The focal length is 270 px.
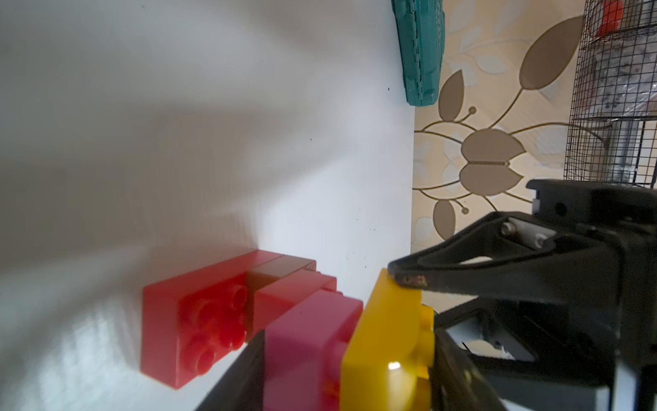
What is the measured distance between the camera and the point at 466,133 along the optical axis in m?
0.627

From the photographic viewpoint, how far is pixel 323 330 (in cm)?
8.6

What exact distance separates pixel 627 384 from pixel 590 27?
587 millimetres

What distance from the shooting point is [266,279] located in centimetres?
12.7

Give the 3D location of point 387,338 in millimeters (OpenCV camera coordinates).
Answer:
(18, 36, 80)

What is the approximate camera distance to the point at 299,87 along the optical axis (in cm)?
18.3

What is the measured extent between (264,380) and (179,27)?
121 millimetres

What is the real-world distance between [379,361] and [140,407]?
0.100 meters

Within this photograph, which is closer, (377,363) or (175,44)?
(377,363)

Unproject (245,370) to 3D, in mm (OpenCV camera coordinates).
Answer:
(-22, 41, 78)

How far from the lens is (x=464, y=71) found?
598 mm

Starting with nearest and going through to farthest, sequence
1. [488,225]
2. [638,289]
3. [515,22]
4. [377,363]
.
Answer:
[377,363]
[638,289]
[488,225]
[515,22]

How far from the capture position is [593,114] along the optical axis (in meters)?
0.415

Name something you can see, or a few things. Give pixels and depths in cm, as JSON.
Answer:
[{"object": "pink brick", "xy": [301, 365], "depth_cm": 8.0}, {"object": "red brick", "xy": [190, 318], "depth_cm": 10.6}, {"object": "brown brick", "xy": [280, 269], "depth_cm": 13.5}]

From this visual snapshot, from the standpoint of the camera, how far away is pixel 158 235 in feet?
0.366

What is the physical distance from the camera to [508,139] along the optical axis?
58.8 centimetres

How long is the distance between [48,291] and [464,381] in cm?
11.6

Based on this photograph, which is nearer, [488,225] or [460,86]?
[488,225]
